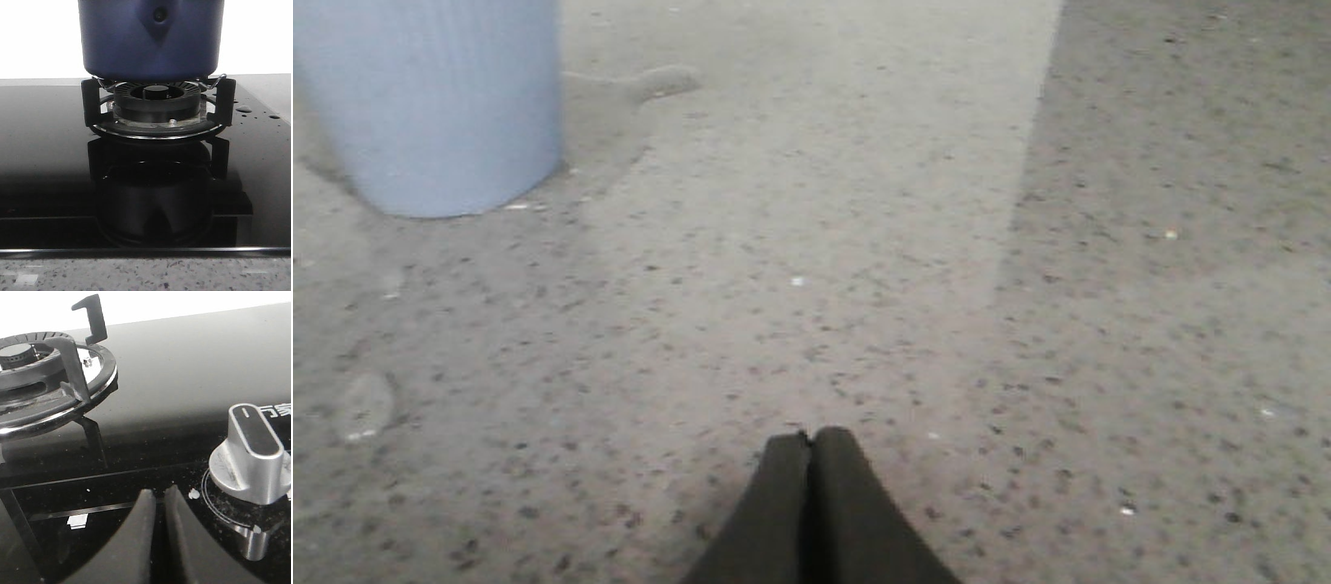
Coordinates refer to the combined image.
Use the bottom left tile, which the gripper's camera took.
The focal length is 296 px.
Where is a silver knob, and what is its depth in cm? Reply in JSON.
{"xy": [253, 457], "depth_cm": 12.6}
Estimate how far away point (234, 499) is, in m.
0.15
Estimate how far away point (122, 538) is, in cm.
6.9
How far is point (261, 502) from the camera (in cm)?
13.9
